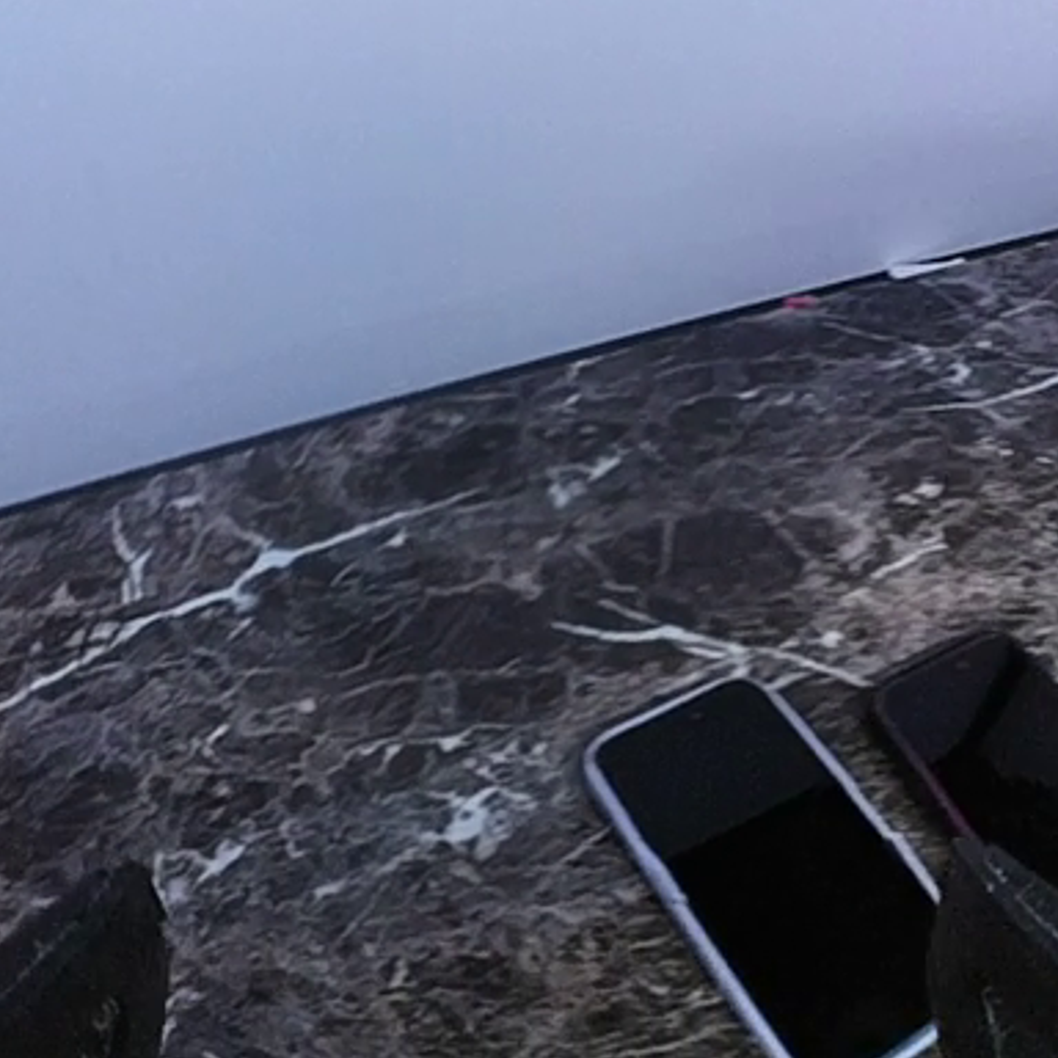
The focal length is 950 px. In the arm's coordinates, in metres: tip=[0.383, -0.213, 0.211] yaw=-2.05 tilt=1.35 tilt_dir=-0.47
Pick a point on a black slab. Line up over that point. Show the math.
Black slab: at (1048, 794)
Spot straight below the gripper: below the image
Gap right in the image ≈ 0.172 m
Gap up in the image ≈ 0.109 m
Image right, in the arm's axes = (cos(yaw), sin(yaw)) = (cos(-2.05), sin(-2.05)) = (-0.461, -0.887)
Image up, in the arm's axes = (-sin(yaw), cos(yaw)) = (0.887, -0.461)
Move = gap right × image right + gap up × image up = 0.172 × (-0.461, -0.887) + 0.109 × (0.887, -0.461) = (0.017, -0.203) m
New position = tip + move = (0.383, -0.213) + (0.017, -0.203) = (0.400, -0.416) m
Length of the move = √(0.017² + (-0.203)²) = 0.204 m
Lined up already (within 0.02 m)? 0.204 ≥ 0.02, so no
